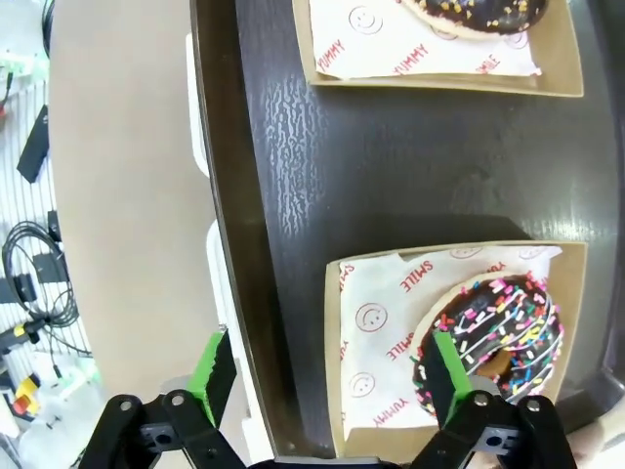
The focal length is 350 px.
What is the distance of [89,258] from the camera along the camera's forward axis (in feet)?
1.386

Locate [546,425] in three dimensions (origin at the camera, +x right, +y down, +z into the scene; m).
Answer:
(0.064, 0.050, 0.072)

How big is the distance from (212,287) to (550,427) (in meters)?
0.397

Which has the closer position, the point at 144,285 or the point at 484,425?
the point at 484,425

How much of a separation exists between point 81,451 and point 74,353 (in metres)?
0.218

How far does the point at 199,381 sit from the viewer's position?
0.340 ft

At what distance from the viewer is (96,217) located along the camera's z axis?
40.9 cm

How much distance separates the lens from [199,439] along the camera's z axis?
0.076 metres

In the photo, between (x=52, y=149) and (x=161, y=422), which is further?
(x=52, y=149)

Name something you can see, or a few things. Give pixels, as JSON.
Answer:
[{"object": "liner paper", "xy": [386, 337]}, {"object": "sprinkled chocolate donut", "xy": [493, 342]}]

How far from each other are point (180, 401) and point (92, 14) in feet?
1.705

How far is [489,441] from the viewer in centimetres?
8.2

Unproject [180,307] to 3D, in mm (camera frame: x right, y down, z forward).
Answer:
(-171, 83, 430)

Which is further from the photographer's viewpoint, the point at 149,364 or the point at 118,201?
the point at 149,364

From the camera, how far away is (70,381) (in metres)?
0.589

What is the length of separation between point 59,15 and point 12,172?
374 mm

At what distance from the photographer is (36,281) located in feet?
1.937

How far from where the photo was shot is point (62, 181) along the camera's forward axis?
1.314 feet
